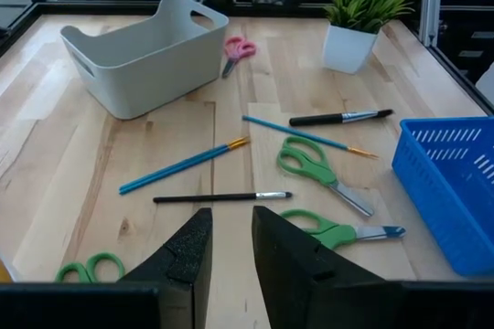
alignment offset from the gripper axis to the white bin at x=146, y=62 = left: 7.9 centimetres, up: 5.3 centimetres
